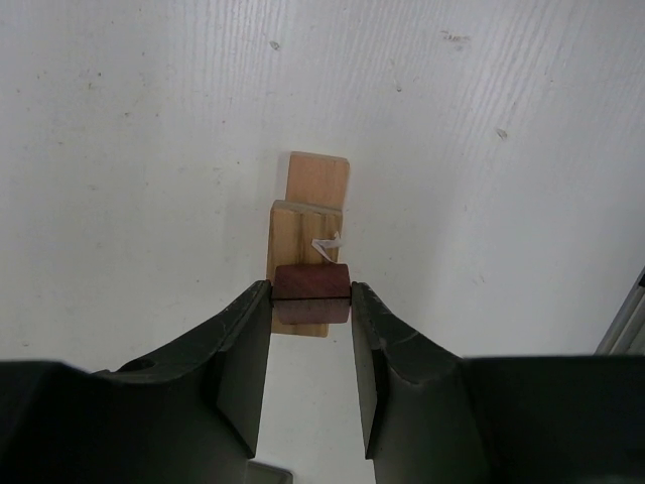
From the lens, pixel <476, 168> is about 21.1 centimeters away.
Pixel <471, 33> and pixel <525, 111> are 4.8 centimeters apart.
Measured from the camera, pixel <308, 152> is 20.5 centimeters away.
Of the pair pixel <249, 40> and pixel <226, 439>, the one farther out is pixel <249, 40>.
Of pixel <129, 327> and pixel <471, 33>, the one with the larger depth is pixel <129, 327>.
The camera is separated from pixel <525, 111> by 20.0 centimeters.
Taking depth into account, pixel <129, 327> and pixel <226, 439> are 19.0 centimeters apart.
